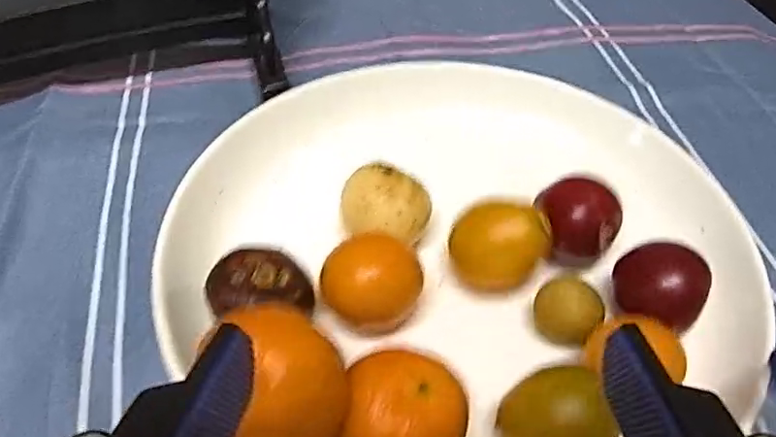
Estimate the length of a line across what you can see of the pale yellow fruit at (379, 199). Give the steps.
Real size: about 3.8 cm
Edge pixels: (342, 194), (432, 208)
Size in pixels = sqrt((432 - 342)^2 + (208 - 194)^2) = 91 px
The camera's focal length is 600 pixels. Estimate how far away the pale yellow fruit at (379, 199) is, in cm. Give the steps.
Distance = focal length * real size / size in pixels = 600 * 3.8 / 91 = 25.1 cm
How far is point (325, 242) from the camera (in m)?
0.26
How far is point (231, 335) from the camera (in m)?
0.10
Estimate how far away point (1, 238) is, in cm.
23.7
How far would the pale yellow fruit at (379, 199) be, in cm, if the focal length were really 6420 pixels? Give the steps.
Distance = focal length * real size / size in pixels = 6420 * 3.8 / 91 = 268.1 cm
